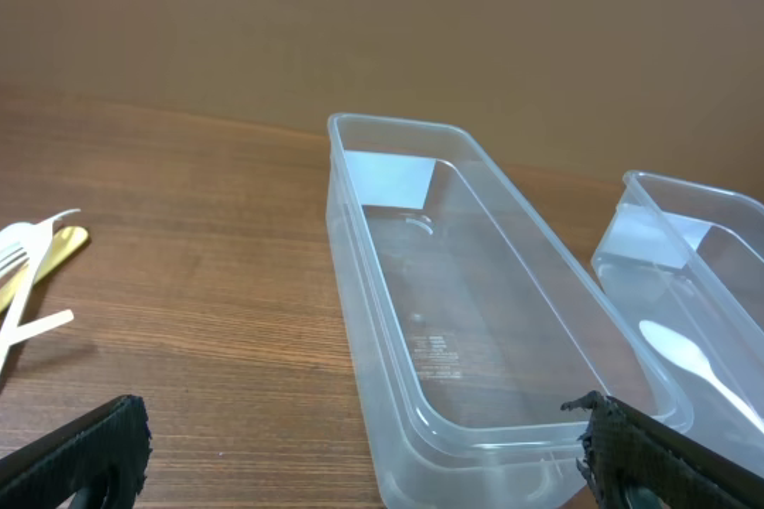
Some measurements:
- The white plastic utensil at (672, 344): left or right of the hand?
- right
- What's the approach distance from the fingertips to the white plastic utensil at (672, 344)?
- 23.9 centimeters
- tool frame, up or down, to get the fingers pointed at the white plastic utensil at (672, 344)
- down
